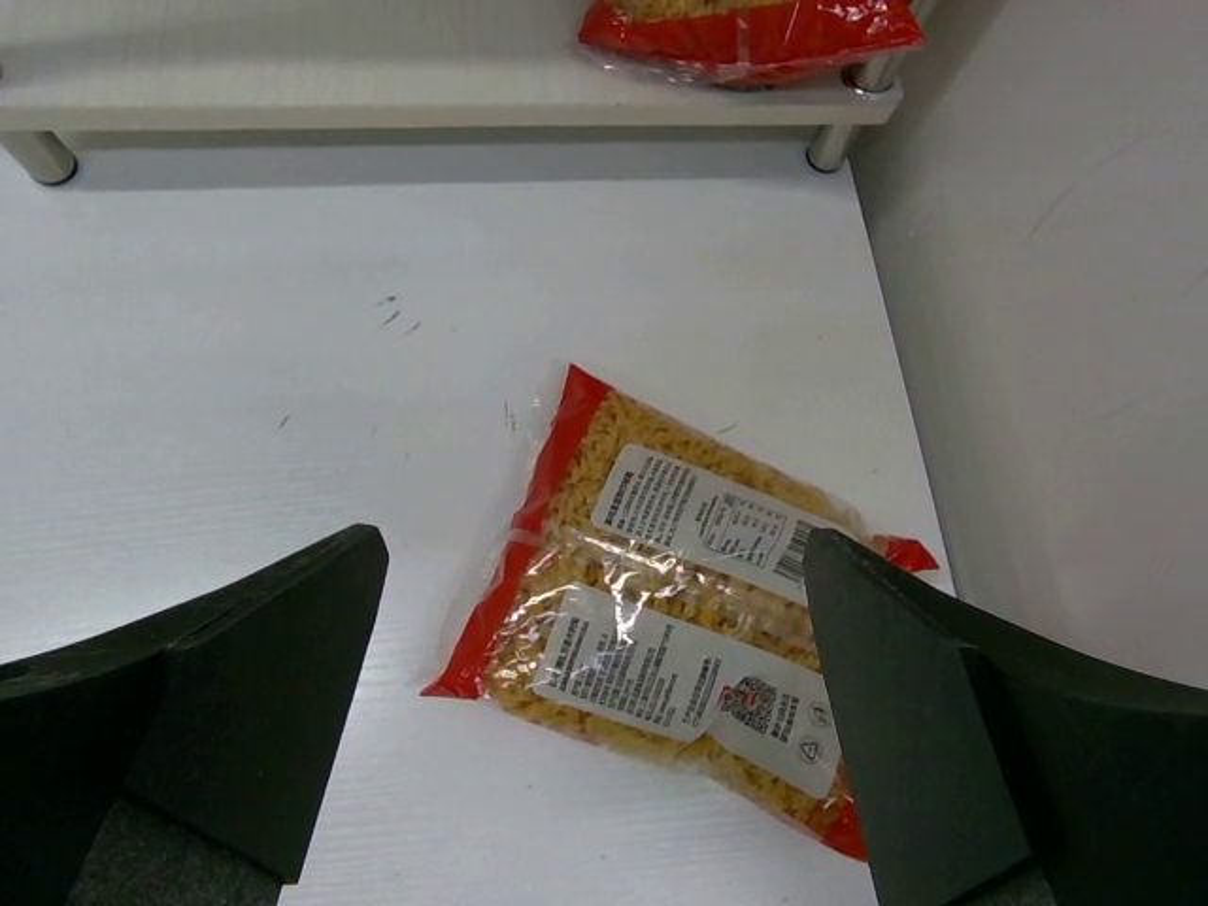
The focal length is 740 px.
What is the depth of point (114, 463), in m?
0.37
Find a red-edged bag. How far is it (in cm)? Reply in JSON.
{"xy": [720, 42], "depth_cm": 36.3}
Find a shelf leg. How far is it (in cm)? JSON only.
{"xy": [40, 151], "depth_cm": 39.3}
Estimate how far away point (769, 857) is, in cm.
34.8
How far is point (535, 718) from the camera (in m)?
0.33
